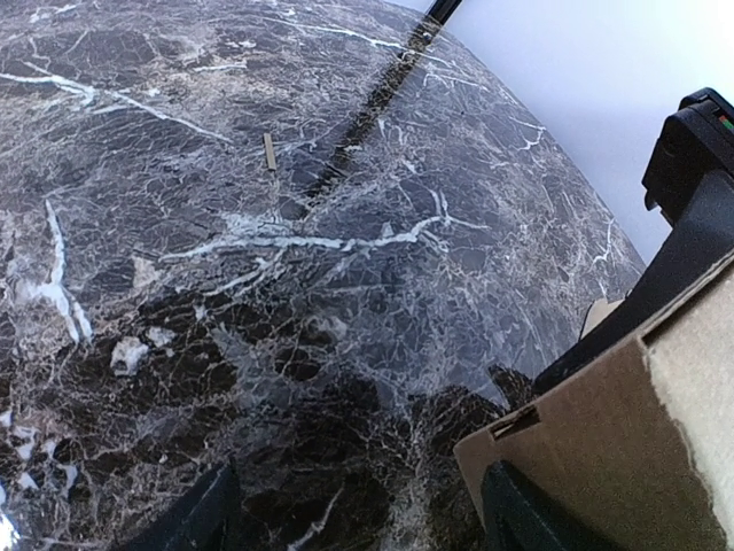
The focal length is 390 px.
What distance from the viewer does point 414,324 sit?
0.205m

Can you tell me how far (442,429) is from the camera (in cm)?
18.0

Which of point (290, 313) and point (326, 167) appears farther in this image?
point (326, 167)

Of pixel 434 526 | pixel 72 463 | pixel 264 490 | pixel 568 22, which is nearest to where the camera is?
pixel 72 463

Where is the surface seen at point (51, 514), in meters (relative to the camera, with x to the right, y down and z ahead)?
(-0.103, 0.080, 0.087)

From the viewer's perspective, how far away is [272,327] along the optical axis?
0.166 metres

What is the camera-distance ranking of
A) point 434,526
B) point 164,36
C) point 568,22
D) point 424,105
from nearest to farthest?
point 434,526 → point 164,36 → point 424,105 → point 568,22

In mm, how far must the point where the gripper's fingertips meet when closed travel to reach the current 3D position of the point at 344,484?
61

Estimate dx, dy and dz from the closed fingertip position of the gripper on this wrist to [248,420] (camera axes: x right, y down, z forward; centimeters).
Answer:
(-4.4, 0.1, 4.9)

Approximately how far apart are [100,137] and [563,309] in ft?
1.121

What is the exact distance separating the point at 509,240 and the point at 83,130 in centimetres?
30.2

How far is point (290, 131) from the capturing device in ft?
0.775

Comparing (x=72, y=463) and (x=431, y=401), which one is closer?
(x=72, y=463)

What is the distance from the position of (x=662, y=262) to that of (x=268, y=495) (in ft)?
0.485

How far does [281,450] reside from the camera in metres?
0.141

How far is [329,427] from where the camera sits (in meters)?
0.155

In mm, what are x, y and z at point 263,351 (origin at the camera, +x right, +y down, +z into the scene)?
(-39, 31, 159)

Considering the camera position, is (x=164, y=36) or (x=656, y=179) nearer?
(x=656, y=179)

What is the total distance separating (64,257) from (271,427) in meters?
0.111

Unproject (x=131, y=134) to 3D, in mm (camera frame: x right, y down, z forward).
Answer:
(-121, -76, 177)

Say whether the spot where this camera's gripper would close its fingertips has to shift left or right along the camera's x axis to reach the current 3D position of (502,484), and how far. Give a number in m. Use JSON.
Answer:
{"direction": "right", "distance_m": 0.033}

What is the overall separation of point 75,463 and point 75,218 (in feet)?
0.337

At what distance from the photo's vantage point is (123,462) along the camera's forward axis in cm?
11.0

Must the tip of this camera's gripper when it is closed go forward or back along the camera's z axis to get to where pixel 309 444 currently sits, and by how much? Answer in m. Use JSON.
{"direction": "forward", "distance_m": 0.055}

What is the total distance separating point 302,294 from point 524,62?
0.642m

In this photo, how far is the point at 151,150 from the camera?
0.179 metres

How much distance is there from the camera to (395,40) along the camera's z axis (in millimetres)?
417
